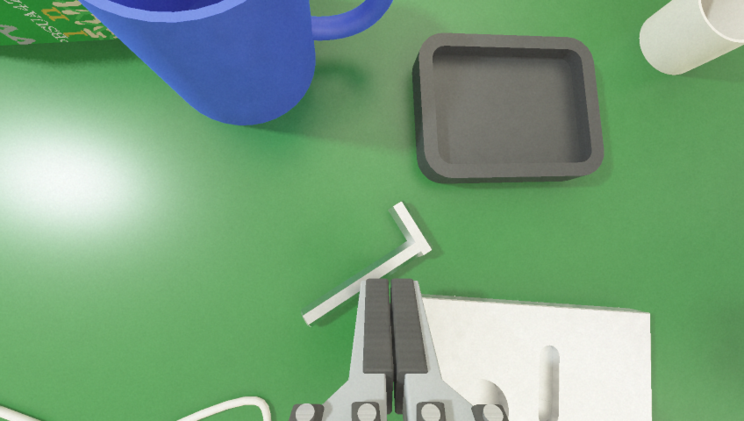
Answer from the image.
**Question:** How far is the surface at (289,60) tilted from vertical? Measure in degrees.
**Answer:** 0°

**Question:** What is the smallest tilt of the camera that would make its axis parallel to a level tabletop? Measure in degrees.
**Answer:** 81°

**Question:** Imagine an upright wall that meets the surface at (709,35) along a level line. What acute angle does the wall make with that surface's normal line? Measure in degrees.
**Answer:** 90°

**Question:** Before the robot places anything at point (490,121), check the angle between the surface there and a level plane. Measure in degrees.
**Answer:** 0°

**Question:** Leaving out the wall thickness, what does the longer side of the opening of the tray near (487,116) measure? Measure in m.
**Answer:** 0.082 m

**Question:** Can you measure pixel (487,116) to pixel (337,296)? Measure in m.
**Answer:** 0.121 m

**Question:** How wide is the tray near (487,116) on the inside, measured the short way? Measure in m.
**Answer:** 0.062 m

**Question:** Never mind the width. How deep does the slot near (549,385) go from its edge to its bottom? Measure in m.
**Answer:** 0.005 m

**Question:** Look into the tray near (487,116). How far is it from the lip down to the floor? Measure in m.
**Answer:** 0.008 m

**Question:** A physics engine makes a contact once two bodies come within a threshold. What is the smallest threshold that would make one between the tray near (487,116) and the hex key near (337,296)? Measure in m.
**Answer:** 0.018 m

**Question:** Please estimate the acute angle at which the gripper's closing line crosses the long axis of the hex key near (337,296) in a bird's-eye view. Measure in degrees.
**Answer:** 32°

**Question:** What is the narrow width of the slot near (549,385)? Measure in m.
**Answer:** 0.010 m

